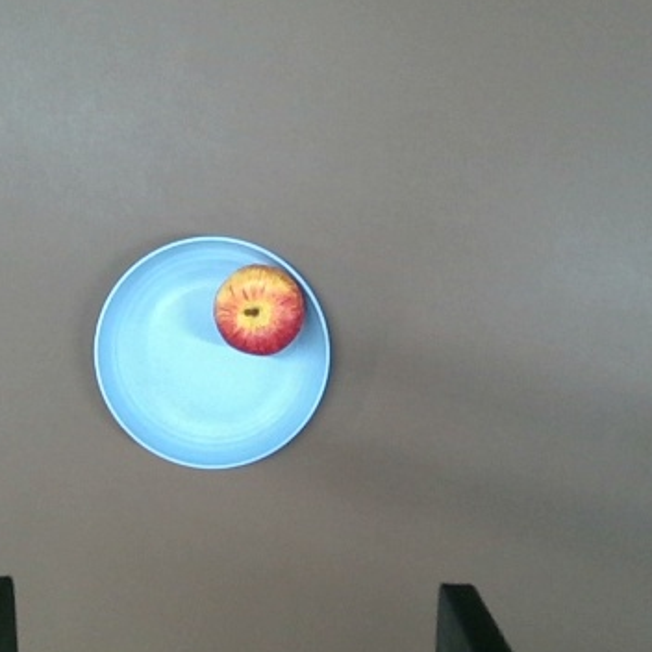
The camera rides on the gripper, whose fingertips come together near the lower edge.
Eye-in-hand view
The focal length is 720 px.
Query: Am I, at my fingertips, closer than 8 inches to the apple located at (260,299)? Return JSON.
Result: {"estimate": false}
